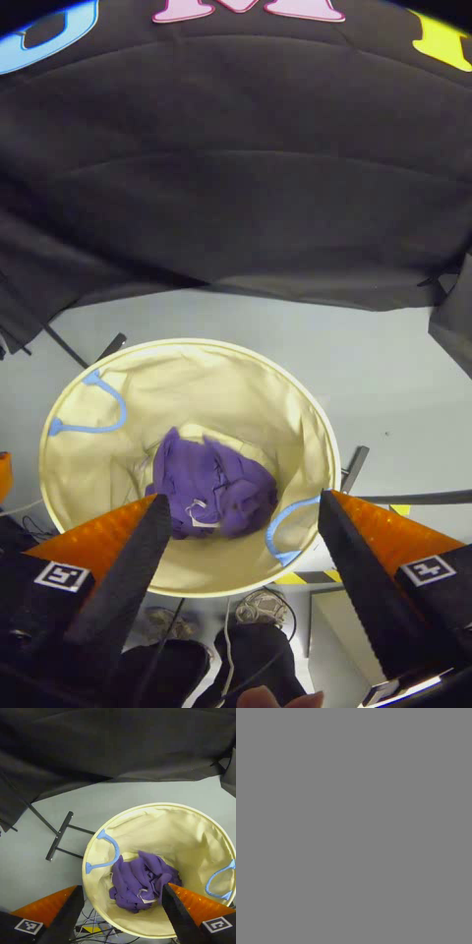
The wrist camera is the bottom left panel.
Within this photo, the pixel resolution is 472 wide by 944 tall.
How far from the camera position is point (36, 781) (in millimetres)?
649

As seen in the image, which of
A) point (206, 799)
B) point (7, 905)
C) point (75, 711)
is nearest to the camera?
point (75, 711)

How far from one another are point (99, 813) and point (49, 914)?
0.68 m

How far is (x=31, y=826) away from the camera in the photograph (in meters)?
0.75

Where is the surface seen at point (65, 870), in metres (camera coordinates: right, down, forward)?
(-0.231, 0.229, 0.674)

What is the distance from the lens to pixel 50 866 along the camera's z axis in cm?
68.2

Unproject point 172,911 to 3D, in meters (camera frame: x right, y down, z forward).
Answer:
(0.047, 0.086, 0.120)

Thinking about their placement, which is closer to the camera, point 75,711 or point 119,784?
point 75,711

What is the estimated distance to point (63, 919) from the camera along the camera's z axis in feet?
0.32

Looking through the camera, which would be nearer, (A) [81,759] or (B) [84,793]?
(A) [81,759]

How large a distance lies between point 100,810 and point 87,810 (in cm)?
6.5

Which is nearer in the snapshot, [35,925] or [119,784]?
[35,925]

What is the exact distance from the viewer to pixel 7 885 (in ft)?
2.07

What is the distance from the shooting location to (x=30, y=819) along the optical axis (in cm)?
76.6

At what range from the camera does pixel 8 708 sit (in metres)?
0.30

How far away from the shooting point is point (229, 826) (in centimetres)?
73.0

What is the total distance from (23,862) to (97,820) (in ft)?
1.43

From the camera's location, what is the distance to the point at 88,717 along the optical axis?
1.355ft

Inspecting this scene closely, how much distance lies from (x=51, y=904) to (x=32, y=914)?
0.069 feet

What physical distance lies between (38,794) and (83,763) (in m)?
0.31

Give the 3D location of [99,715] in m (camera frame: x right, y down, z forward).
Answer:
(-0.062, -0.395, 0.409)

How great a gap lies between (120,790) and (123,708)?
0.47 metres

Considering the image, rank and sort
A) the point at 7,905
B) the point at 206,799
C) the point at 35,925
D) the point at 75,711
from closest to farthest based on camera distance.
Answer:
the point at 35,925 → the point at 75,711 → the point at 7,905 → the point at 206,799
